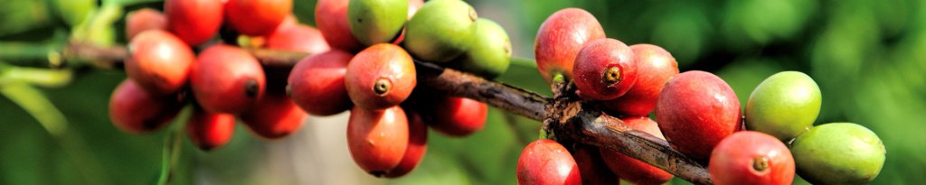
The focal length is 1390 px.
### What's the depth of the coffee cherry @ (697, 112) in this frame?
About 23.6cm

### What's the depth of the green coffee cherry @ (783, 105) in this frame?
About 23.6cm

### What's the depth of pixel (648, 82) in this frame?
About 26.0cm

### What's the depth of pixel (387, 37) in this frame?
About 29.7cm

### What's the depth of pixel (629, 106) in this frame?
About 26.6cm

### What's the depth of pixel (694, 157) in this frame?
About 24.1cm

